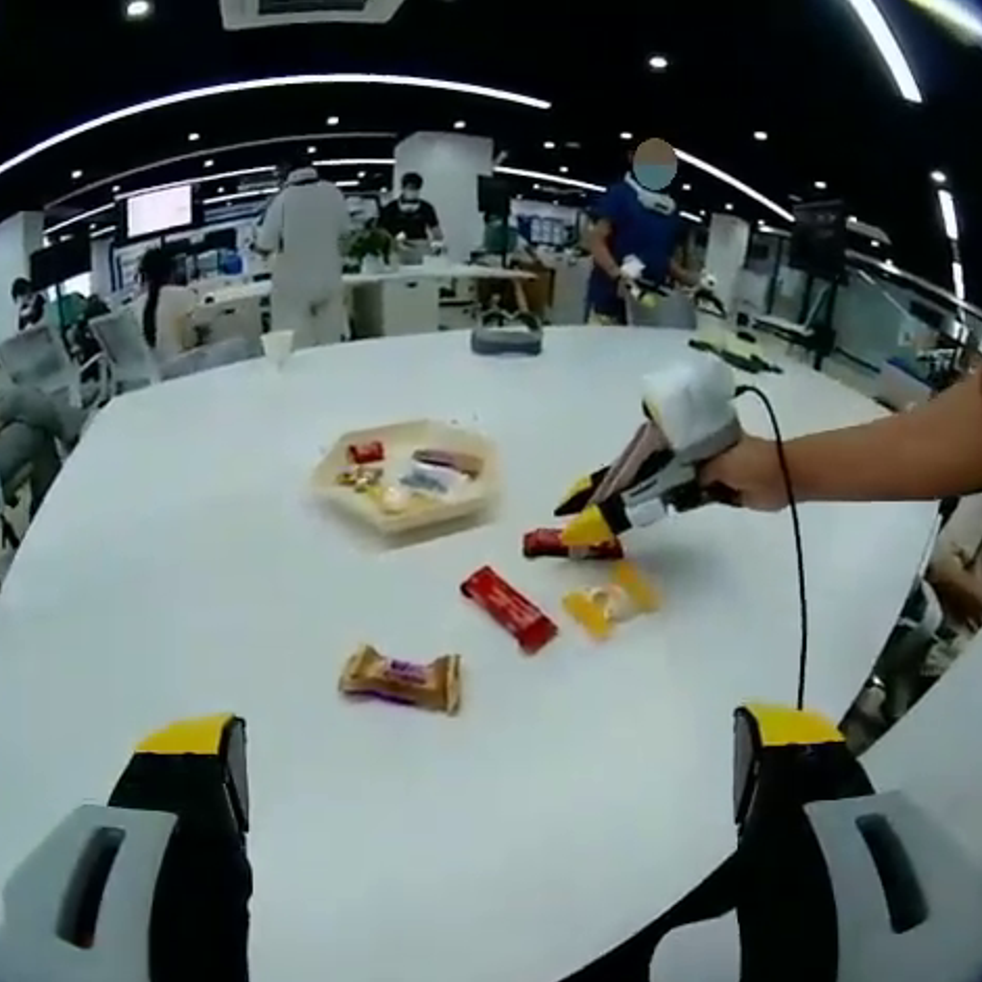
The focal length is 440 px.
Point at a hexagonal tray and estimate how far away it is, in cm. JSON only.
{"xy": [402, 437], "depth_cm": 56.4}
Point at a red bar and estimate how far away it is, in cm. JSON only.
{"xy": [485, 588], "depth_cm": 35.7}
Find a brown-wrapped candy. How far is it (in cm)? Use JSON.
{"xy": [425, 686], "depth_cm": 27.3}
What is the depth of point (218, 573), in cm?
36.4
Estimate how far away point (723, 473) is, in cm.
32.3
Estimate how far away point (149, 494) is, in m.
0.464
